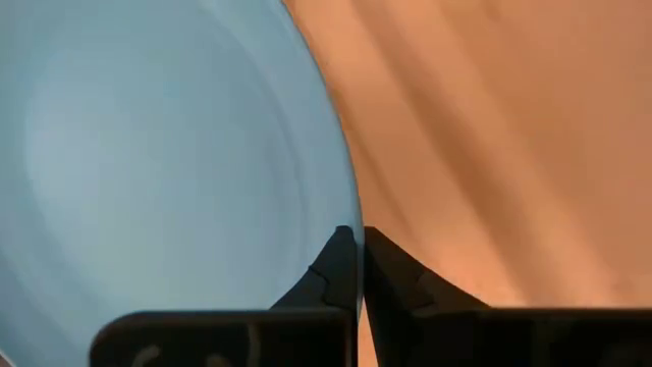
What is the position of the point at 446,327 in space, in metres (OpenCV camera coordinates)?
(0.016, 0.019, 0.045)

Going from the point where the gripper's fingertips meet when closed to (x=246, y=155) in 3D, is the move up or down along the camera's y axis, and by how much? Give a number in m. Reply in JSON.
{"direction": "up", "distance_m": 0.033}

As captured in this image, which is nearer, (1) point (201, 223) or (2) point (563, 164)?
(1) point (201, 223)

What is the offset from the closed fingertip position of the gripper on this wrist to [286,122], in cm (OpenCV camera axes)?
(-2.8, -4.6, 2.8)

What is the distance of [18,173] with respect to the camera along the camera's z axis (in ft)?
0.599

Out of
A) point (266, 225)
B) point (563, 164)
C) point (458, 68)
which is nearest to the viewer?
point (266, 225)

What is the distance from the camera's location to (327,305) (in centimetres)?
5.9

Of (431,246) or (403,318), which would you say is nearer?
(403,318)

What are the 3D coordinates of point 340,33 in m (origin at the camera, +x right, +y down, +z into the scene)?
(0.009, -0.118, 0.254)

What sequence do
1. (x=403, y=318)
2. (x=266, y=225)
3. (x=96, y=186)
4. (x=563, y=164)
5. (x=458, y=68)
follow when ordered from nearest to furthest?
(x=403, y=318)
(x=266, y=225)
(x=96, y=186)
(x=563, y=164)
(x=458, y=68)

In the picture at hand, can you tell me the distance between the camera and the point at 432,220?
0.235m

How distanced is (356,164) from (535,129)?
0.121 m

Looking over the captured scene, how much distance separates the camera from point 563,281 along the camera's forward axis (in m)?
0.204

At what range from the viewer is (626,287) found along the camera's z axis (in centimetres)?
19.1

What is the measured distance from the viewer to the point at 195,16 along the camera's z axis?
140mm

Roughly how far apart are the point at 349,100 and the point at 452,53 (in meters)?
0.079

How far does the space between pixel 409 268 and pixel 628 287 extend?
200 millimetres

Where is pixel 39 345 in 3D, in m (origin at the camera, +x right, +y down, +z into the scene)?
(-0.166, 0.091, 0.187)

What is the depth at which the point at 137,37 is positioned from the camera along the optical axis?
0.151m

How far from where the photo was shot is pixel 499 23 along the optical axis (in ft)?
0.688

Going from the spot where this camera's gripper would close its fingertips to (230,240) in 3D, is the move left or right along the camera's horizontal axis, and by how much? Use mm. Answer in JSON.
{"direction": "left", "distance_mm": 58}

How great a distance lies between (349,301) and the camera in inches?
2.43

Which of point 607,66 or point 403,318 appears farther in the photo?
point 607,66

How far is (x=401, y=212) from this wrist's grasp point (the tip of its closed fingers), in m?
0.141

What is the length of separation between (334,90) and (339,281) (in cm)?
21.4

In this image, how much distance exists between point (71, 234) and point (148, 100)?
94 millimetres

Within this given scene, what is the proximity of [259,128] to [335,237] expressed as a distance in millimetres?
72
